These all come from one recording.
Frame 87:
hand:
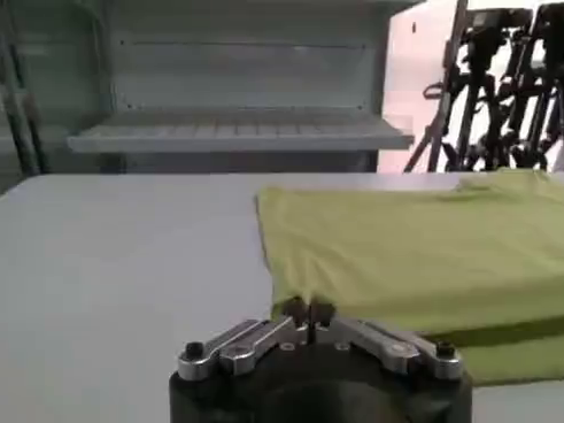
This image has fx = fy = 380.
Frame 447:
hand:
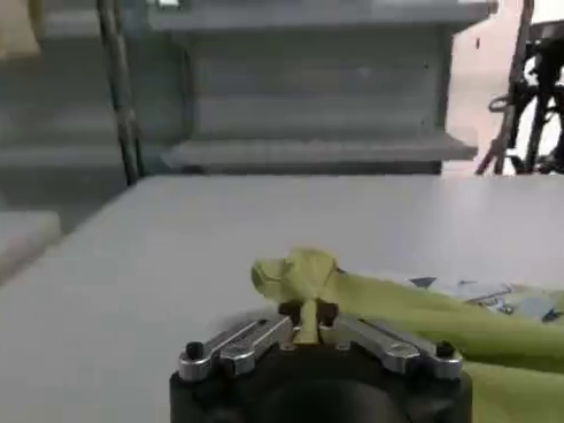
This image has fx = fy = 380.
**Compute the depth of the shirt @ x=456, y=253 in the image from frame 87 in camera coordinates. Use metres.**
0.350 m.

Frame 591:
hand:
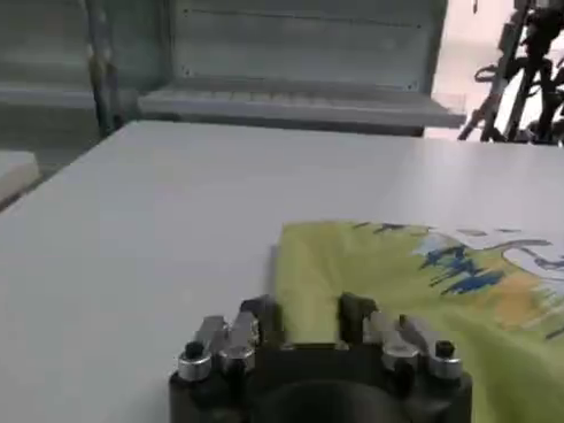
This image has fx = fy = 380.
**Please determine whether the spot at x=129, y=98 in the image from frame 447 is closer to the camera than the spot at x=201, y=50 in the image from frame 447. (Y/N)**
Y.

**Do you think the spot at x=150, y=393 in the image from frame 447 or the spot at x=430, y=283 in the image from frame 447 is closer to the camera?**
The spot at x=150, y=393 in the image from frame 447.

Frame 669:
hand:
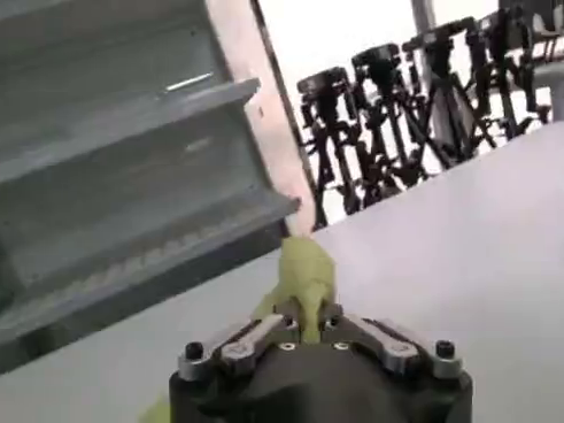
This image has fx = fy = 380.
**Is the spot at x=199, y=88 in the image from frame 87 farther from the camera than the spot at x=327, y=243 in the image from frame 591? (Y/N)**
Y.

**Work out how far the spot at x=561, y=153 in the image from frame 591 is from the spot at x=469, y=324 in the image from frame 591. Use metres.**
0.526 m.

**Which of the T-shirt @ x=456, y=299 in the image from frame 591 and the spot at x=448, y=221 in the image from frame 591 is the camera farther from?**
The spot at x=448, y=221 in the image from frame 591.

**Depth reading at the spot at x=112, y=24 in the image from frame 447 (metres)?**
0.907 m.

